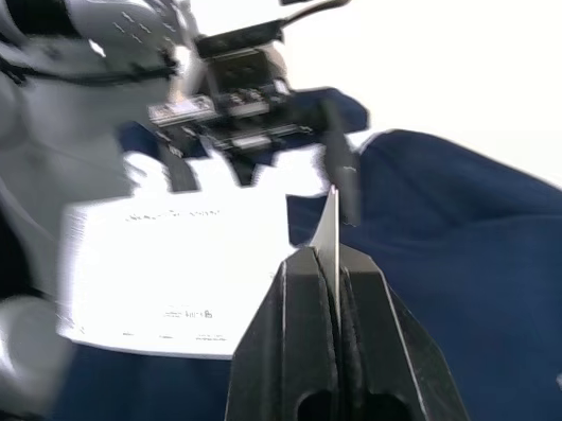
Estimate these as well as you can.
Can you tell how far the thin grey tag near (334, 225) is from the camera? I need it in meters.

0.091 meters

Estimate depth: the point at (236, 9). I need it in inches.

8.8 inches

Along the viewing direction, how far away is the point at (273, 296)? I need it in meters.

0.076 meters

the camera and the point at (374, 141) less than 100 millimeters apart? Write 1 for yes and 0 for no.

0

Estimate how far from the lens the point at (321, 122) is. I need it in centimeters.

23.3 centimeters

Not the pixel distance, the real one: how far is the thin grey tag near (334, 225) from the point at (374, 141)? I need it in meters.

0.161 meters

